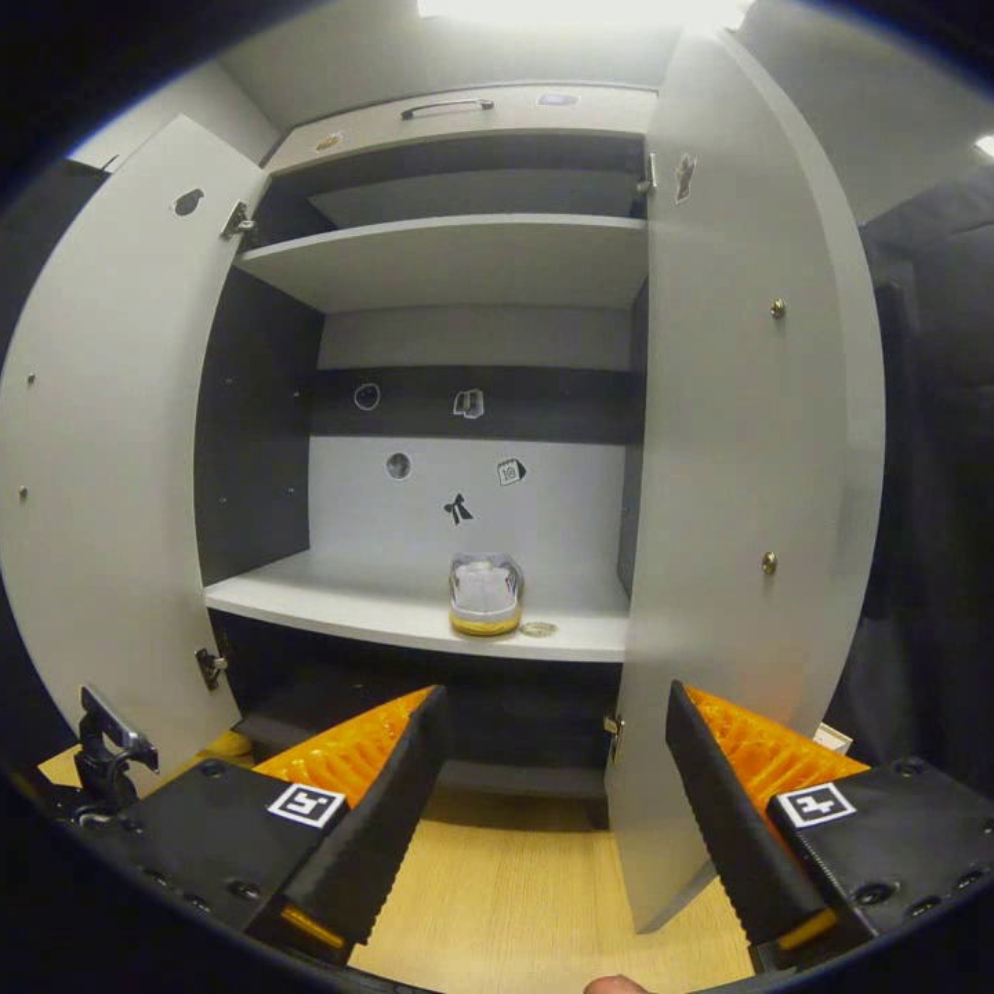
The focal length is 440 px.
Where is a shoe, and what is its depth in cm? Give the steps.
Pixel: (482, 575)
Opposite edges: (452, 595), (519, 595)
Size in pixels = 519 - 452 = 67 px
True size ~ 6.3 cm
Depth = focal length * true size / size in pixels = 440 * 6.3 / 67 = 41.4 cm
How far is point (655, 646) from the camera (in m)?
0.282
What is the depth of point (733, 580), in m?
0.167
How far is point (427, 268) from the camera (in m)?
0.451
